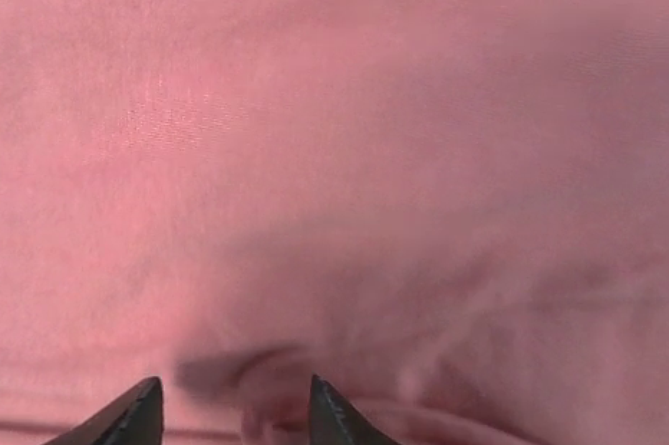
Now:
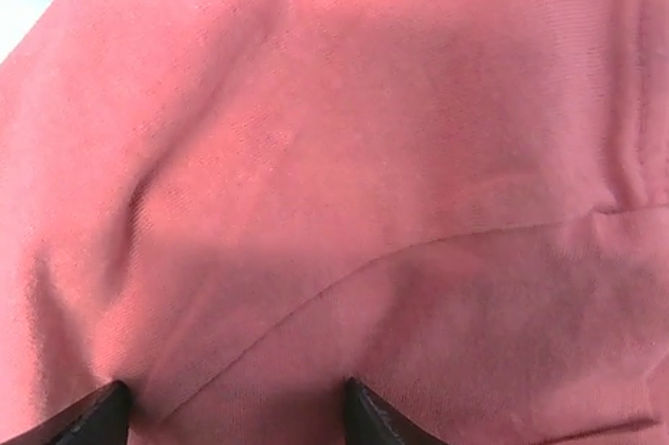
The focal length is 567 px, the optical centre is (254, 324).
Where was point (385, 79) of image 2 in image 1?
out of view
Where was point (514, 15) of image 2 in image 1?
out of view
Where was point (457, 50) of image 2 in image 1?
out of view
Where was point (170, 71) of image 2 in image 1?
out of view
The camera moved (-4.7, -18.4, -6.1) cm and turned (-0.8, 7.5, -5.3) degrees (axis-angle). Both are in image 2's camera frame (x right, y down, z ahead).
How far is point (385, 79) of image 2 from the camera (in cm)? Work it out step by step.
In image 1: out of view, so can't triangulate
Depth ≈ 12.4 cm
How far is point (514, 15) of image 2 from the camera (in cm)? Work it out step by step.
In image 1: out of view, so can't triangulate
Depth ≈ 11.7 cm
